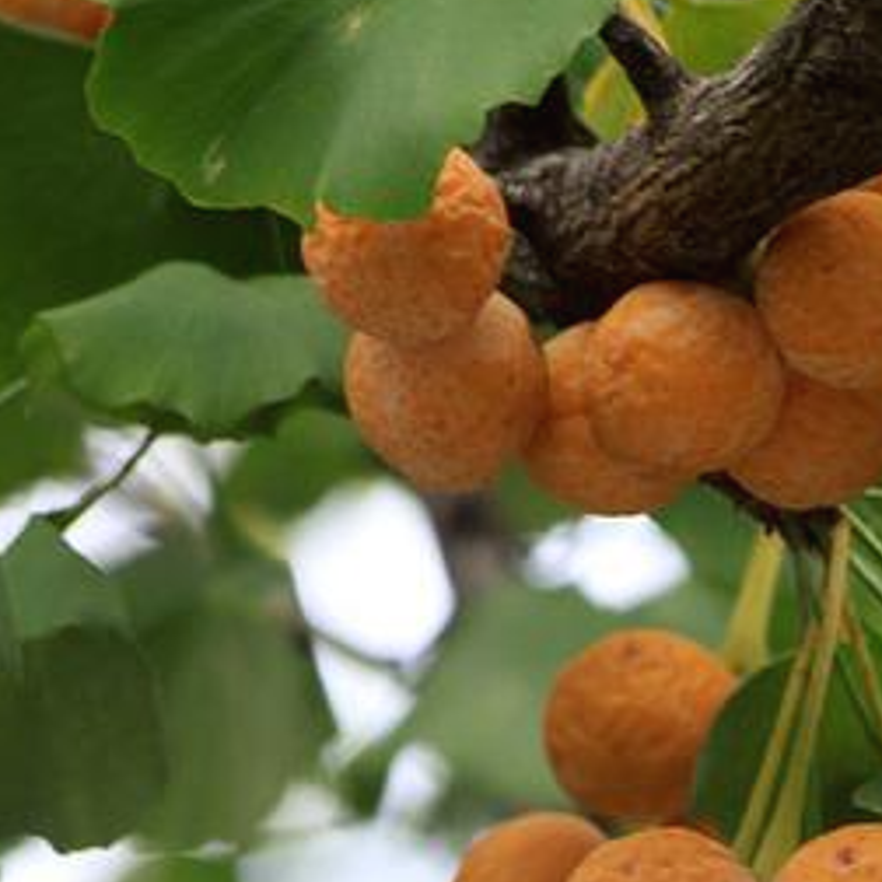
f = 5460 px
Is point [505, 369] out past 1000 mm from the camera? Nope
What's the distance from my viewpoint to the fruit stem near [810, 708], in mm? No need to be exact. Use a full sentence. Looking through the camera, the fruit stem near [810, 708] is about 659 mm away.
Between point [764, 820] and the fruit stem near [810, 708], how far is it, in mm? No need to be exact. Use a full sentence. Going straight from the fruit stem near [810, 708] to point [764, 820] covers 16 mm.
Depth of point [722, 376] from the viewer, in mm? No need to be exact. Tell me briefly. The camera is separated from point [722, 376] by 621 mm.
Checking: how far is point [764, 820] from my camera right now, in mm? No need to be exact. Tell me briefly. Measured from the camera, point [764, 820] is 664 mm away.
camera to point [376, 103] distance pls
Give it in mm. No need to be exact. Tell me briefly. The picture puts point [376, 103] at a depth of 612 mm.
